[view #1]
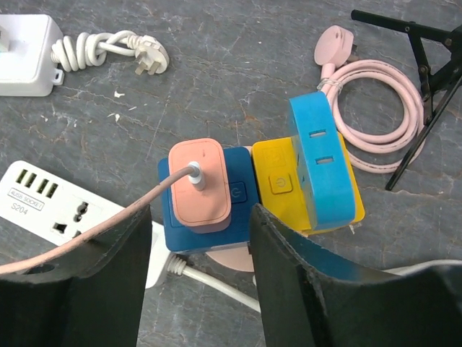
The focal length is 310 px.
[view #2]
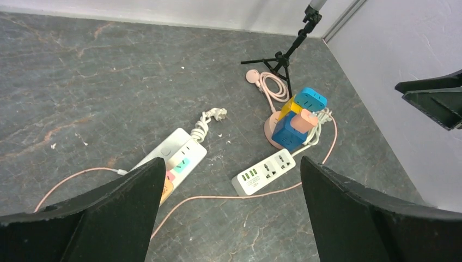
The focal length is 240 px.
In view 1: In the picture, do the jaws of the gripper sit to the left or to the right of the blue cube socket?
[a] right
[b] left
b
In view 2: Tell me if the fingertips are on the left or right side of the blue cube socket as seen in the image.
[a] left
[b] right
a
